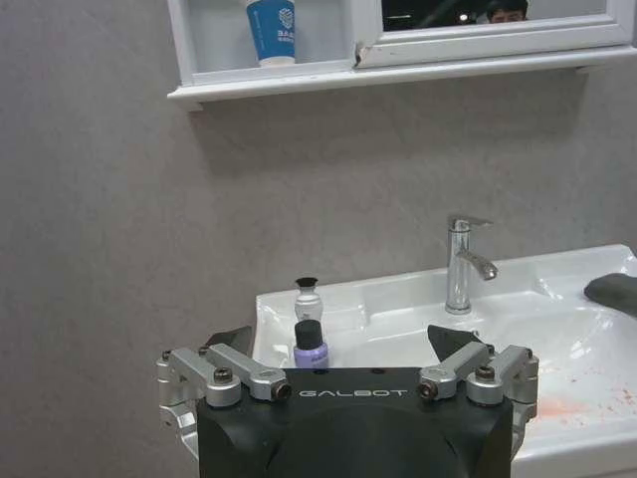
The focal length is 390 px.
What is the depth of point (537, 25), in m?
0.642
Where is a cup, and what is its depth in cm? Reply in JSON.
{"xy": [271, 17], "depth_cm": 61.2}
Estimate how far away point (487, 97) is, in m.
0.770
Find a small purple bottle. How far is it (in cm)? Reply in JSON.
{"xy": [311, 351], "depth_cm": 49.1}
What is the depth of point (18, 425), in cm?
81.2
